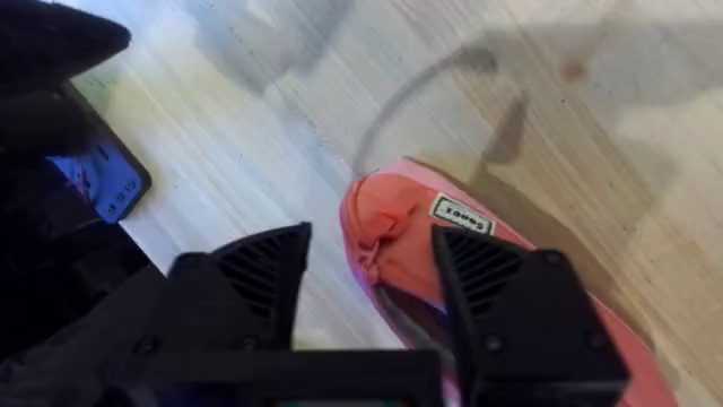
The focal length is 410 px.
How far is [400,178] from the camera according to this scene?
25.0cm

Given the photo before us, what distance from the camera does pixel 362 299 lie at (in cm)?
32.3

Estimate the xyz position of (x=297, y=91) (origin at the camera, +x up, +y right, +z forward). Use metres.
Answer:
(0.074, -0.048, 0.285)

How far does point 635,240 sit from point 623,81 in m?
0.093

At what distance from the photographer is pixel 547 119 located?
9.45 inches

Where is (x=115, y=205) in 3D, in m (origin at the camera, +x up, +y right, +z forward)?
(-0.007, -0.220, 0.361)

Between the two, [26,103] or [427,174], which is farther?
[26,103]

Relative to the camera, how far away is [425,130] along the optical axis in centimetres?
26.5

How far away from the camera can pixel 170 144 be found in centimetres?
33.6

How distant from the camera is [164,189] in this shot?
35.3cm

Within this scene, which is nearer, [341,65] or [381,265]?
[381,265]

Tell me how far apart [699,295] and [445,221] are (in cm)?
15.9

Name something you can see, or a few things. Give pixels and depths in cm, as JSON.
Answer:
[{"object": "small white label", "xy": [462, 213], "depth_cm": 23.6}]

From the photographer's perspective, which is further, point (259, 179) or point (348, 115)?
point (259, 179)

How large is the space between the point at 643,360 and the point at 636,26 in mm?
183

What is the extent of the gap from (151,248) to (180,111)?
139 mm

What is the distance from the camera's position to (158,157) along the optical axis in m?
0.345

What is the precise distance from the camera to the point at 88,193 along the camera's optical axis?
0.367 meters
